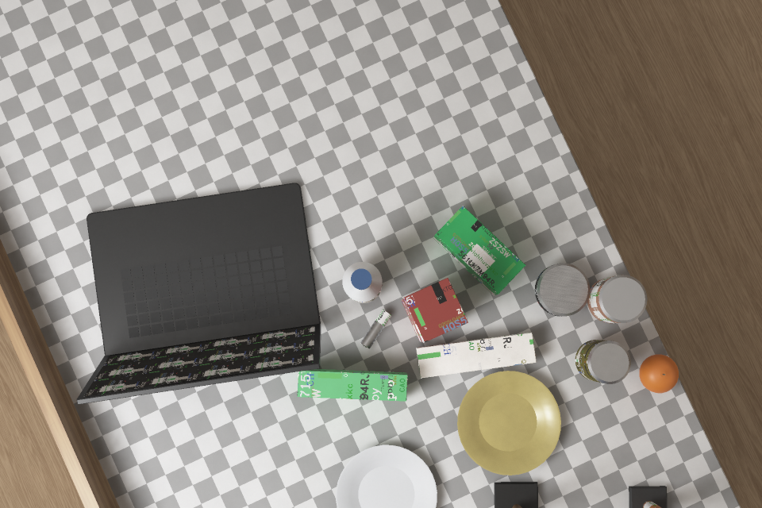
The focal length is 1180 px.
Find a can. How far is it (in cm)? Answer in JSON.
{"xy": [603, 361], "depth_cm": 178.7}
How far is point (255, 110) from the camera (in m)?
1.93
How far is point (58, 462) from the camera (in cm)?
254.8
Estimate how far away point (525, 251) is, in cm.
192.0
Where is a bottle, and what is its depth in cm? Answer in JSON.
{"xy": [362, 282], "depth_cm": 168.5}
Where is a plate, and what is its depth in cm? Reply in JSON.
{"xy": [509, 423], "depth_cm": 189.9}
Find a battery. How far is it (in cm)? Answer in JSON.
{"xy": [375, 329], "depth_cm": 189.4}
